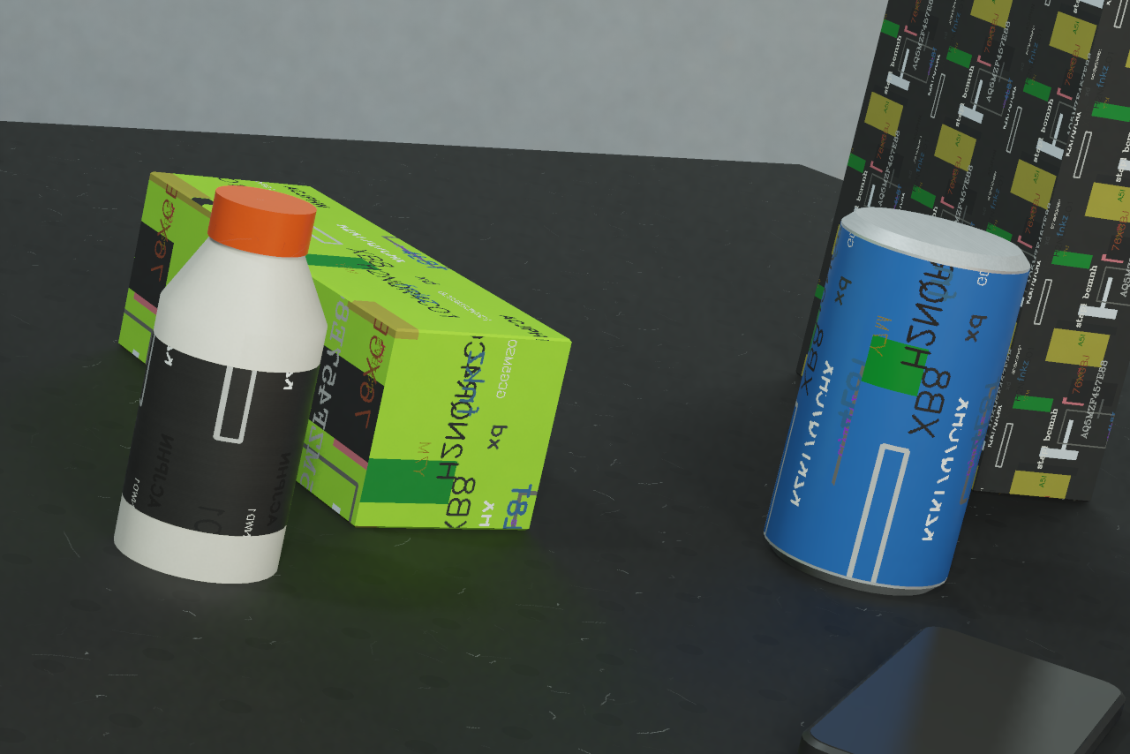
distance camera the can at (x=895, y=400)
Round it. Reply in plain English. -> Looks like 95cm.
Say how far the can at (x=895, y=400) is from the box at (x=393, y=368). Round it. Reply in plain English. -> Best guess: 17cm.
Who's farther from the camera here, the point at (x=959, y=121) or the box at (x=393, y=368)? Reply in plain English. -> Looks like the point at (x=959, y=121).
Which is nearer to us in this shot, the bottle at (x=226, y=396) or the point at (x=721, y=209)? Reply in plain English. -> The bottle at (x=226, y=396), by the look of it.
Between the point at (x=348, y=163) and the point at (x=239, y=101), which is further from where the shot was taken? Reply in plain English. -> Looks like the point at (x=239, y=101).
